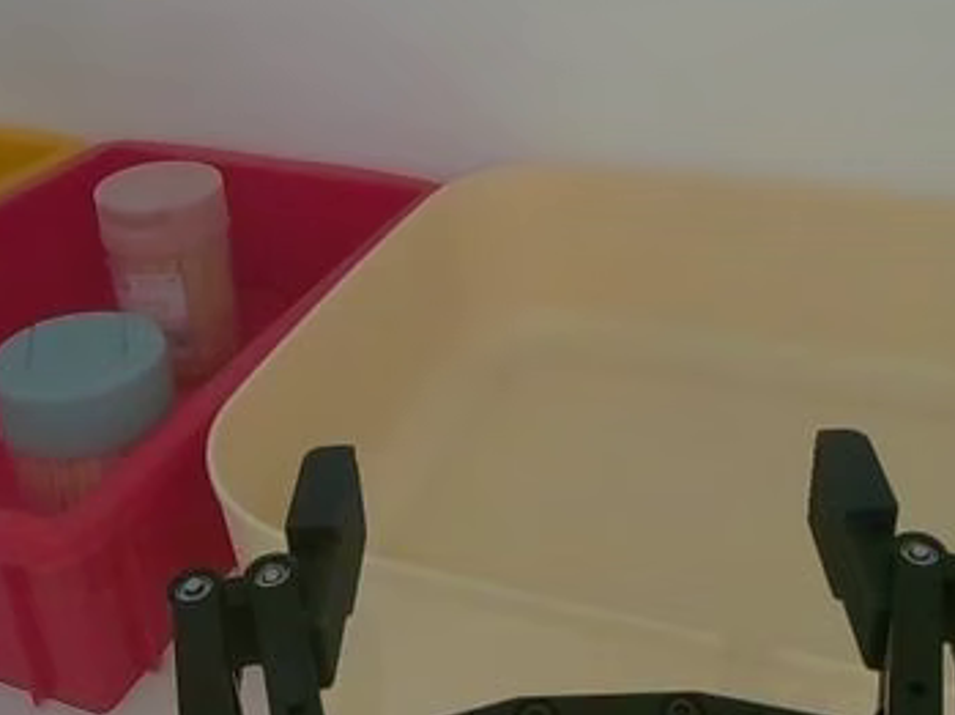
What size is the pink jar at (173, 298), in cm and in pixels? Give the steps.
Physical size ≈ 9.1 cm
Endpoints: (154, 162), (186, 382)
Size in the image = √((186 − 154)² + (382 − 162)²) = 222 px
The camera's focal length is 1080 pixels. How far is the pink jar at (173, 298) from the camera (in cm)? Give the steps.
Depth = focal length × physical size / size in the image = 1080 × 9.1 / 222 = 44.3 cm
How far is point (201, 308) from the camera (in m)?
0.432
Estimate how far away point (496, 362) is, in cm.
45.7
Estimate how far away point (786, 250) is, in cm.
44.6
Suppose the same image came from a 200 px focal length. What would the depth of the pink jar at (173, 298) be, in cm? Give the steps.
Depth = focal length × physical size / size in the image = 200 × 9.1 / 222 = 8.2 cm
